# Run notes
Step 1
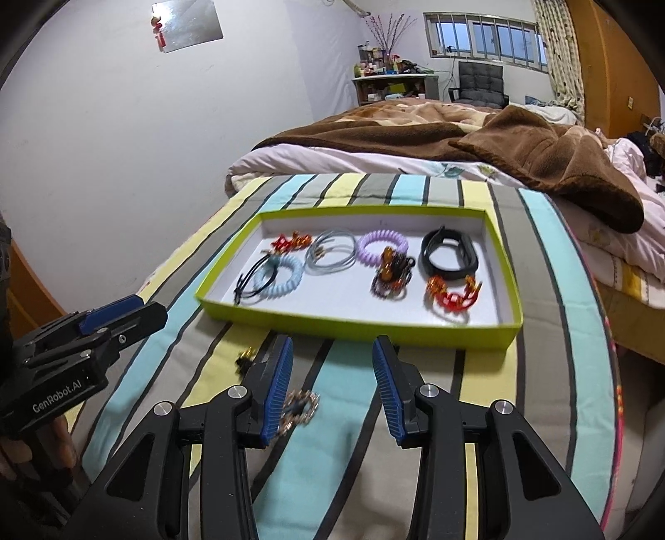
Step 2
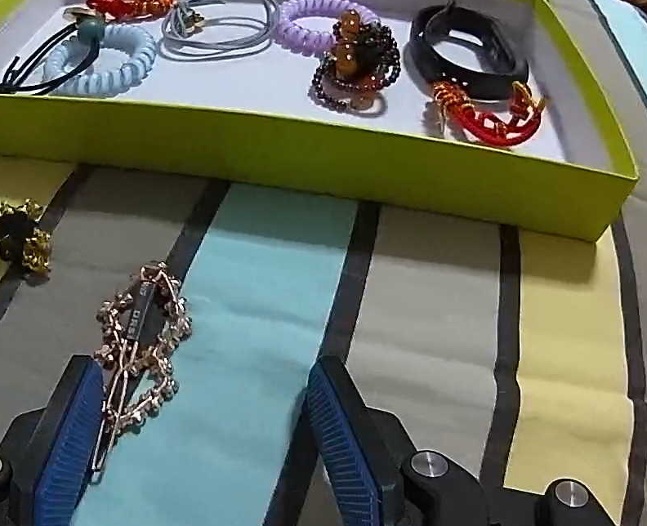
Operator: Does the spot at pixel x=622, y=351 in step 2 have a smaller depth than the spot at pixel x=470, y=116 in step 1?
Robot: yes
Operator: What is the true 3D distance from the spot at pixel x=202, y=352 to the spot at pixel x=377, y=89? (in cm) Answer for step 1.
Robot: roughly 273.9 cm
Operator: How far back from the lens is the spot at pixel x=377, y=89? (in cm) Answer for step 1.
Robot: roughly 202.4 cm
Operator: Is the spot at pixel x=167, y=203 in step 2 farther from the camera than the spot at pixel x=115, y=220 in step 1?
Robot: no
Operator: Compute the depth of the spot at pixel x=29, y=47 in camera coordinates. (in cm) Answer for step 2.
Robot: roughly 21.4 cm
